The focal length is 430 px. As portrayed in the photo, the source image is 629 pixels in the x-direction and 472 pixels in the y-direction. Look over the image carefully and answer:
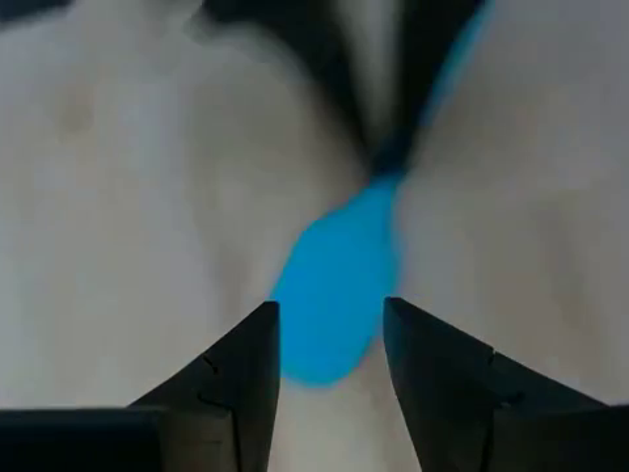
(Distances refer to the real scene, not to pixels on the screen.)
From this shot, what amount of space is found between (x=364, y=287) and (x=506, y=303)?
0.154ft

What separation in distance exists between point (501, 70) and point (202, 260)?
0.129m

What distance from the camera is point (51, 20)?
18.8 centimetres

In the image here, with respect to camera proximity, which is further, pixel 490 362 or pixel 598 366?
pixel 598 366

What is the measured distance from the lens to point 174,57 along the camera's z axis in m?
0.175

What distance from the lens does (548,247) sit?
144mm

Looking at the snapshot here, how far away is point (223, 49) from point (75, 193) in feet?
0.291

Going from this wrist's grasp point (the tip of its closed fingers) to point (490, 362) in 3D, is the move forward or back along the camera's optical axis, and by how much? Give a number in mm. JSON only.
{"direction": "back", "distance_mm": 38}

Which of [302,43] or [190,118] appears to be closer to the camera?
[302,43]

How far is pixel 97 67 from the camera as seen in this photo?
0.594 feet

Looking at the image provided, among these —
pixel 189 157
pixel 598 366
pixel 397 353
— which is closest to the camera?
pixel 397 353

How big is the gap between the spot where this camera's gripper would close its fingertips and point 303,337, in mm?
49

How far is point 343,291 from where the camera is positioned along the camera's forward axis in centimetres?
15.4

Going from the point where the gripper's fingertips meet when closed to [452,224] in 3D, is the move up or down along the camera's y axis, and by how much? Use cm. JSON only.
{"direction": "up", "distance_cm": 2.4}

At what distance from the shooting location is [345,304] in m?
0.153

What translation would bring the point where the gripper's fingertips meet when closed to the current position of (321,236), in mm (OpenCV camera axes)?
(-1, -20, 47)

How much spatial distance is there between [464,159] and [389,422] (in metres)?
0.095

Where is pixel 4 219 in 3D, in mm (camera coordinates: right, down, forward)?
(-142, -8, 184)

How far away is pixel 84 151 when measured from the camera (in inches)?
7.05

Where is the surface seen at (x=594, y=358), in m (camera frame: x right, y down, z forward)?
(0.089, 0.039, 0.139)

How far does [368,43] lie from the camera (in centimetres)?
15.2

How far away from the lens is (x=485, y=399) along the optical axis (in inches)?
2.45

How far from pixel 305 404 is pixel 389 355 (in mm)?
65

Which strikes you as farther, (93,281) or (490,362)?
(93,281)

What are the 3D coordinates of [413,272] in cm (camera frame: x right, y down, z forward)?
(3.4, 1.3, 15.1)

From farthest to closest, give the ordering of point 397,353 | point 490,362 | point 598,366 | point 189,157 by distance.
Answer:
point 189,157 → point 598,366 → point 397,353 → point 490,362
